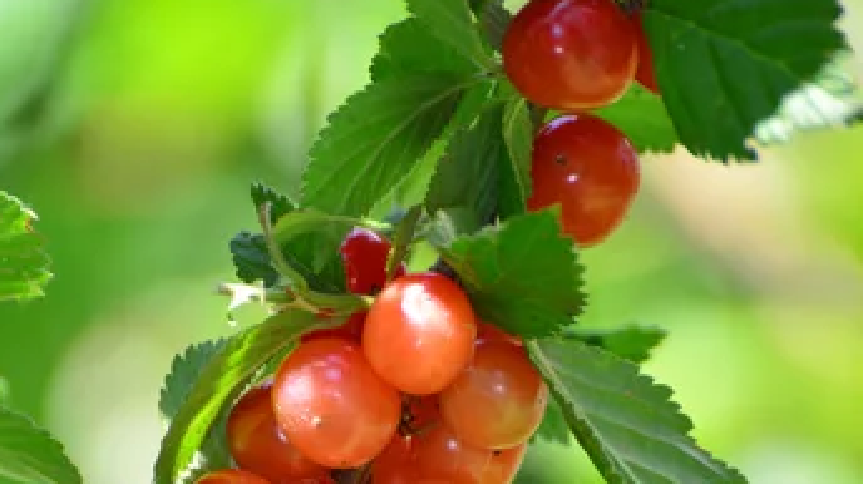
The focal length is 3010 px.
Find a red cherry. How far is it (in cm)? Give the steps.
Pixel: (570, 48)
Opposite edges: (502, 48), (635, 51)
Size in the image = sqrt((635 - 502)^2 + (51 - 48)^2) = 133 px
True size ≈ 1.2 cm
Distance from the camera = focal length * true size / size in the image = 3010 * 1.2 / 133 = 27.2 cm
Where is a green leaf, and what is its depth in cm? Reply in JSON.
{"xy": [671, 482], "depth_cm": 27.4}
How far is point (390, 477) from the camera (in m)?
0.282
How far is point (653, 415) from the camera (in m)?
0.275
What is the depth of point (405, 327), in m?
0.263
